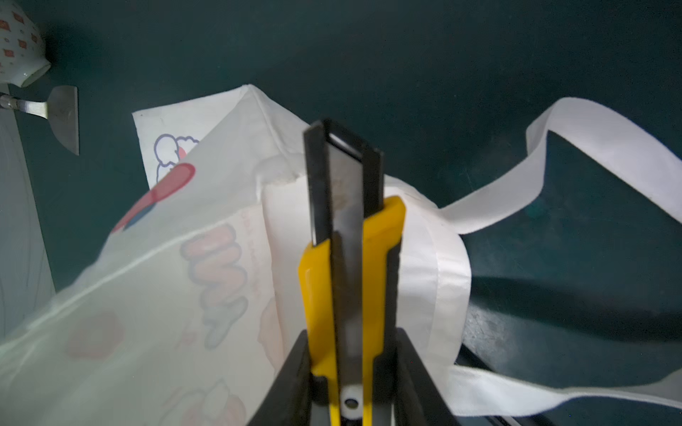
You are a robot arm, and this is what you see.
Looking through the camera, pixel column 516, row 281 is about 182 millimeters away.
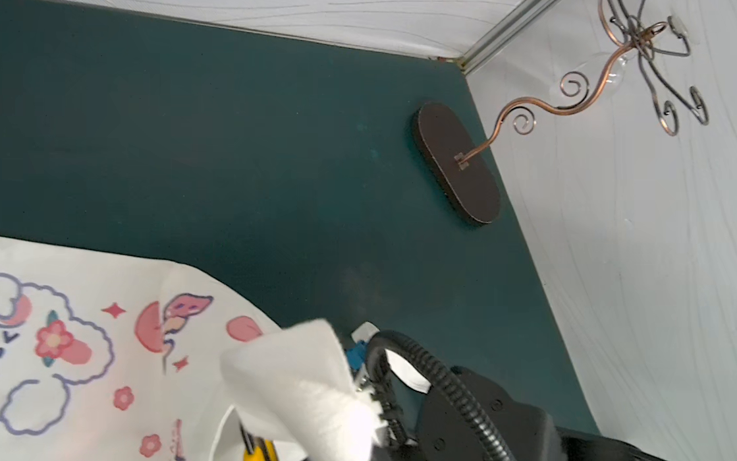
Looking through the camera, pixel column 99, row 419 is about 367 millimeters away.
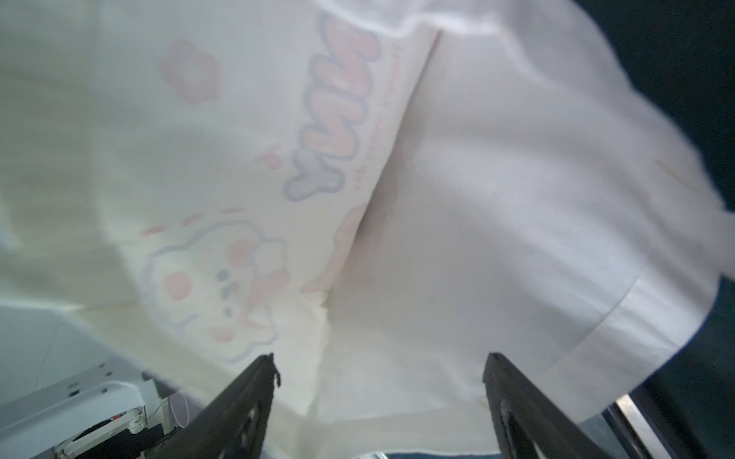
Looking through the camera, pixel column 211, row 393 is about 178 millimeters away.
